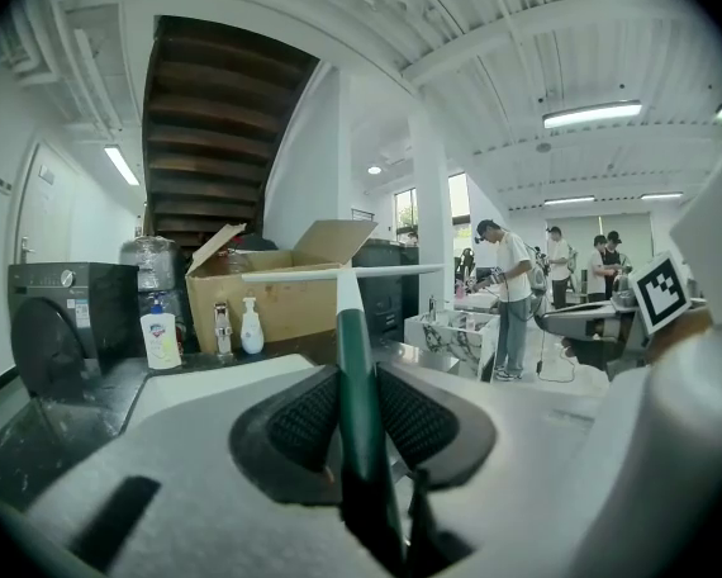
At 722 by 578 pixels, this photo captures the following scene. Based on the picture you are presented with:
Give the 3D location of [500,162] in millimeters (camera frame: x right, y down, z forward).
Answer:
(2366, -2041, 2395)

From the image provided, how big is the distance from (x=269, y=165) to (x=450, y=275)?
2.01m

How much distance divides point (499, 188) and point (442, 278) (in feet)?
11.69

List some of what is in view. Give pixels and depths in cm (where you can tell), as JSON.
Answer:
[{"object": "handle", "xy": [355, 384], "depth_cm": 10.1}, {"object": "blade", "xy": [335, 274]}]

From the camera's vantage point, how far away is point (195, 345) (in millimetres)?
1185

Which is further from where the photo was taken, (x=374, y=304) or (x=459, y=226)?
(x=459, y=226)

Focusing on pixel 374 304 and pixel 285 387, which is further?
pixel 374 304

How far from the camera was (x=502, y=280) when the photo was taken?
150.8 cm

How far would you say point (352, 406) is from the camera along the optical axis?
0.09m

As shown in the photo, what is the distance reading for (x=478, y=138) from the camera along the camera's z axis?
193.8 cm

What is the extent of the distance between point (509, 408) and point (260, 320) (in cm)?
66.6

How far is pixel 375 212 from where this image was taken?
561.6cm

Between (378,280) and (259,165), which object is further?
(259,165)

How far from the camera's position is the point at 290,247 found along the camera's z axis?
5.131ft

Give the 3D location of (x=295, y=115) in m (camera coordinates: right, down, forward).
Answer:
(-0.664, -1.790, 1.464)

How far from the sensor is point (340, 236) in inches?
35.47

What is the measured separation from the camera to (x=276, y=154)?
147.4 centimetres

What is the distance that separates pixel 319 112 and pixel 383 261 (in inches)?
51.12
